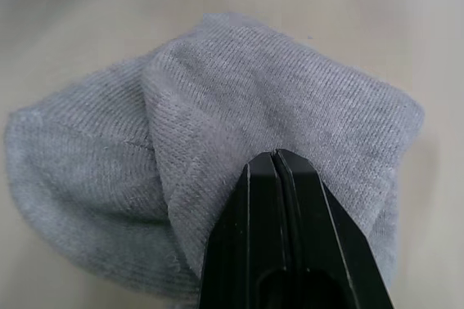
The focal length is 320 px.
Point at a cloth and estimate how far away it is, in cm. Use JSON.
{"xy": [125, 163], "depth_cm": 8.7}
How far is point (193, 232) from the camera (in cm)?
7.4
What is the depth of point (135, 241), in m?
0.079
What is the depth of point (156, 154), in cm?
8.5
